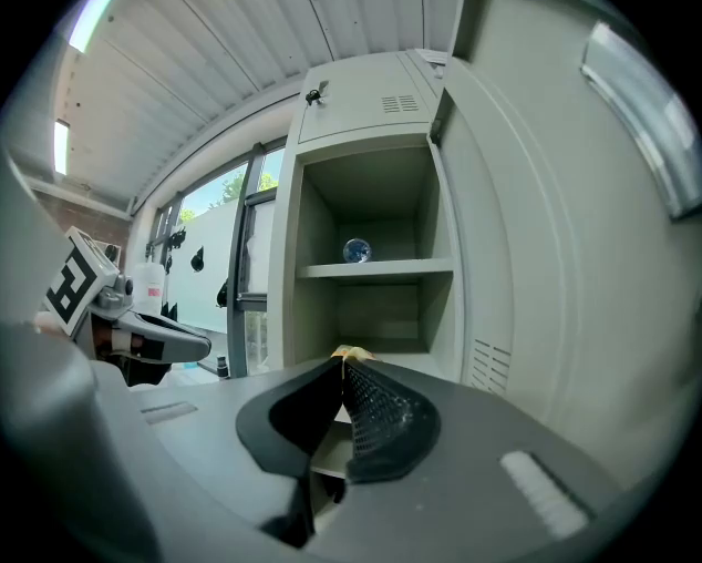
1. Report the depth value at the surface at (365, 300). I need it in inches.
approximately 24.7 inches
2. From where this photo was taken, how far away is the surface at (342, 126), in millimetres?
approximately 246 millimetres
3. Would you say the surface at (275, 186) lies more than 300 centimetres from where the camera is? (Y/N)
N
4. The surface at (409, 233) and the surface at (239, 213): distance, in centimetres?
approximately 130.0 centimetres
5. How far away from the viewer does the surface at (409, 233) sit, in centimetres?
approximately 59.3 centimetres
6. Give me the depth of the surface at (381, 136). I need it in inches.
approximately 9.0 inches
